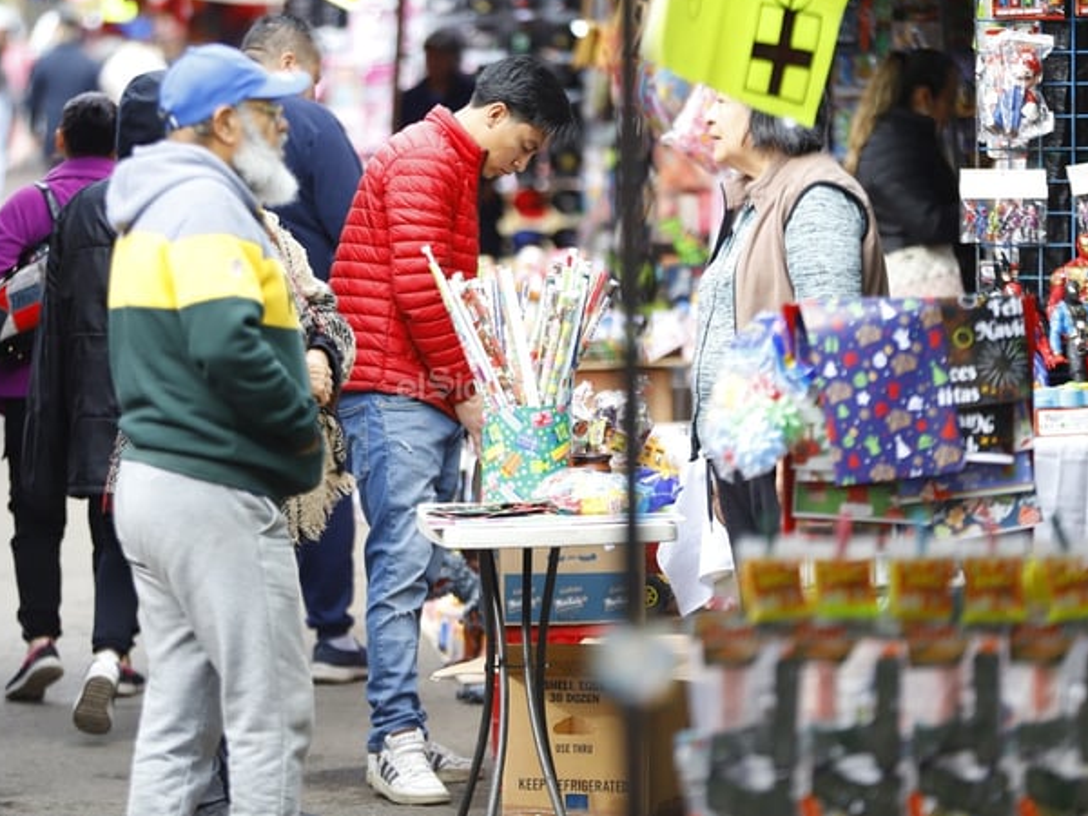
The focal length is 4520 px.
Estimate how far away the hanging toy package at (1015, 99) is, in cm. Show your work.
Edges: (1015, 27), (1015, 151)
Real span ~ 37.8 cm
Span in pixels = 151 - 27 = 124 px
Depth = focal length * real span / span in pixels = 4520 * 37.8 / 124 = 1377.9 cm
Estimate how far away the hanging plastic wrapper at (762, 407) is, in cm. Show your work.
Edges: (761, 313), (761, 475)
Real span ~ 32.5 cm
Span in pixels = 475 - 313 = 162 px
Depth = focal length * real span / span in pixels = 4520 * 32.5 / 162 = 906.8 cm
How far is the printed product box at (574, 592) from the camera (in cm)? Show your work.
Edges: (500, 586), (623, 582)
Real span ~ 32.1 cm
Span in pixels = sqrt((623 - 500)**2 + (586 - 582)**2) = 123 px
Depth = focal length * real span / span in pixels = 4520 * 32.1 / 123 = 1179.6 cm
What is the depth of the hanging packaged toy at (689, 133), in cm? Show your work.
Edges: (699, 85), (699, 167)
Real span ~ 31.9 cm
Span in pixels = 167 - 85 = 82 px
Depth = focal length * real span / span in pixels = 4520 * 31.9 / 82 = 1758.4 cm
